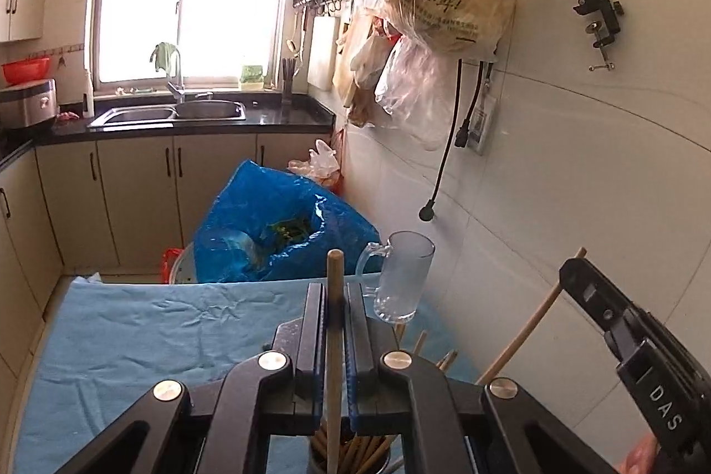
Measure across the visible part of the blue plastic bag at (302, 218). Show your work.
Physical span ≈ 40.7 cm
Endpoints: (202, 223), (362, 216)
Apparent span = sqrt((362 - 202)^2 + (223 - 216)^2) = 160 px
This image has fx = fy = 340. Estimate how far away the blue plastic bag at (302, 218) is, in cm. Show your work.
Depth = focal length * physical span / apparent span = 340 * 40.7 / 160 = 86.5 cm
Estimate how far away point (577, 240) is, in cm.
41.8
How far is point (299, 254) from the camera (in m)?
0.698
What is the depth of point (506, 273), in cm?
57.0
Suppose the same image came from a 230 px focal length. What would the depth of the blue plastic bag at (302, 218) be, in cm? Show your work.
Depth = focal length * physical span / apparent span = 230 * 40.7 / 160 = 58.5 cm
